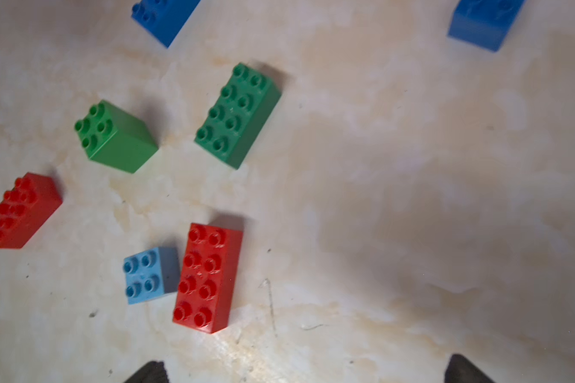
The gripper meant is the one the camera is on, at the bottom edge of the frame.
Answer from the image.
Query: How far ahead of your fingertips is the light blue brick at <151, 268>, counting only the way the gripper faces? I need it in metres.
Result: Approximately 0.105 m.
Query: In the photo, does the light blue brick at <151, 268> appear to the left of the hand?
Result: yes
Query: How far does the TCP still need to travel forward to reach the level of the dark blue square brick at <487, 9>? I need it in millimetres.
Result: Looks like 135 mm.
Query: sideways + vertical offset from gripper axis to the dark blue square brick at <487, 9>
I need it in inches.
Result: Move 4.0 in right and 4.4 in up.
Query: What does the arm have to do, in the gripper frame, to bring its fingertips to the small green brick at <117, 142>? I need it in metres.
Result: Move 0.142 m left, 0.037 m up and 0.149 m forward.
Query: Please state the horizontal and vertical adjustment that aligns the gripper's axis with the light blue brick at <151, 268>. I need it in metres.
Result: To line the gripper up with the light blue brick at <151, 268> in its own frame, it should move 0.112 m left and 0.037 m down.
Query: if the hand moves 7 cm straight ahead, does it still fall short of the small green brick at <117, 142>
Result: yes
